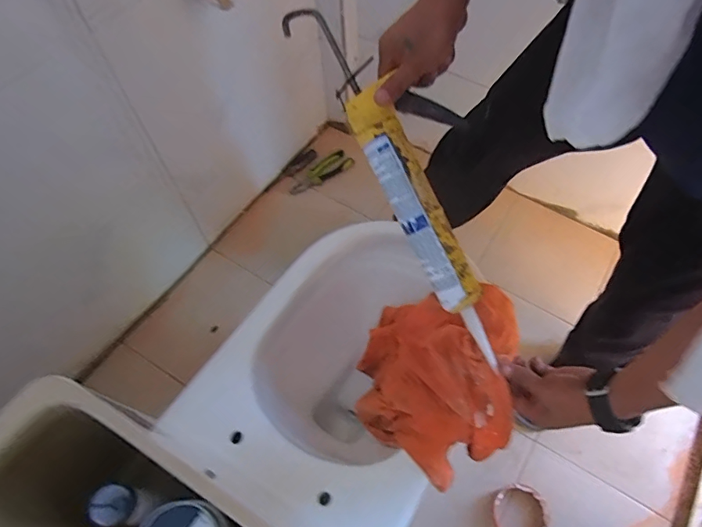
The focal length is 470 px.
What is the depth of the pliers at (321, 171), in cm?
130.3
